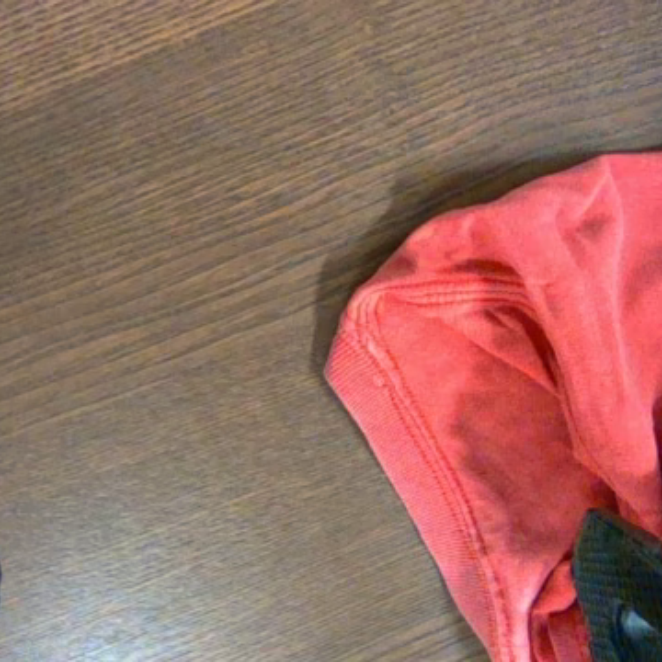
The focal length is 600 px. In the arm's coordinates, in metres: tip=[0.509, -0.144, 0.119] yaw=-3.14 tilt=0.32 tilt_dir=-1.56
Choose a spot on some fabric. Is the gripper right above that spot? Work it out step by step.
Fabric: pixel (605, 342)
Spot straight below the gripper: (288, 380)
Gap right in the image ≈ 0.104 m
Gap up in the image ≈ 0.019 m
Image right, in the arm's axes = (cos(yaw), sin(yaw)) = (cos(-3.14), sin(-3.14)) = (-1.000, -0.002)
Image up, in the arm's axes = (-sin(yaw), cos(yaw)) = (0.002, -1.000)
Move = gap right * image right + gap up * image up = 0.104 * (-1.000, -0.002) + 0.019 * (0.002, -1.000) = (-0.104, -0.019) m
New position = tip + move = (0.509, -0.144) + (-0.104, -0.019) = (0.405, -0.163) m
Distance to move = sqrt((-0.104)^2 + (-0.019)^2) = 0.106 m
Lined up (within 0.02 m)? 0.106 >= 0.02, so no
